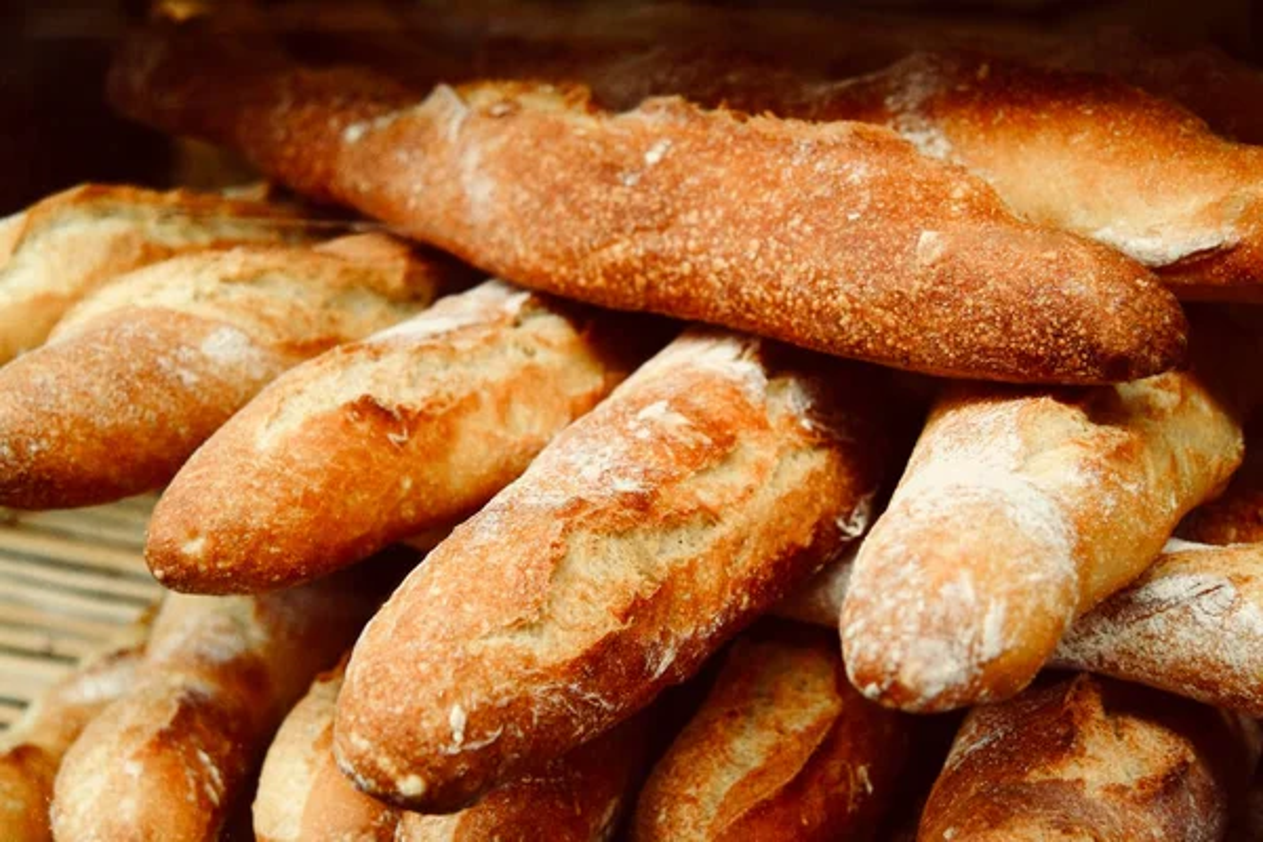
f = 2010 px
How far should the jaws open to grab the long loaf of bread seen at (687, 211)? Edge to edge, the long loaf of bread seen at (687, 211) spans 7 centimetres.
Camera distance of the long loaf of bread seen at (687, 211)? Relative to the camera, the long loaf of bread seen at (687, 211) sits at a depth of 70 centimetres.
